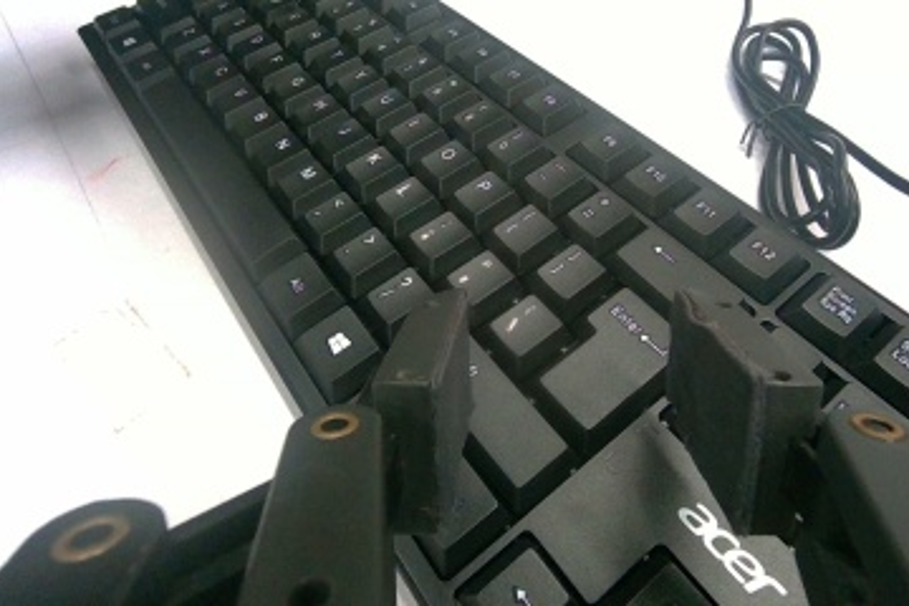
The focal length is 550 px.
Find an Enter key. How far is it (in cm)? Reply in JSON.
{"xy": [599, 387], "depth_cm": 12.4}
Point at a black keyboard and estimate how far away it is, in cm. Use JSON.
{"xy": [390, 167], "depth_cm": 16.8}
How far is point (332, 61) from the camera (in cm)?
20.4
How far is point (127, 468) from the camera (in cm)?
14.1
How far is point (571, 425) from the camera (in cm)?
12.1
